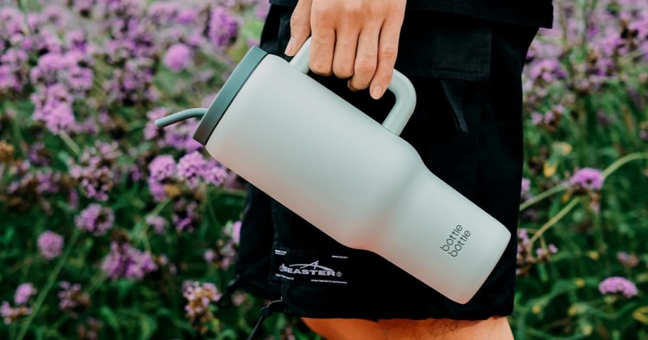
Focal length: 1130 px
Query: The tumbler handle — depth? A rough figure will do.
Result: 94 cm
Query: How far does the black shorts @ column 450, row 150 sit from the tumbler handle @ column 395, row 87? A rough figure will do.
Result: 9 cm
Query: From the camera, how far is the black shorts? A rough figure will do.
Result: 100 cm
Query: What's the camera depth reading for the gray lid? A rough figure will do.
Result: 91 cm
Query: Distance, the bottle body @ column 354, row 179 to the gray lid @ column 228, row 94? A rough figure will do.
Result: 12 cm
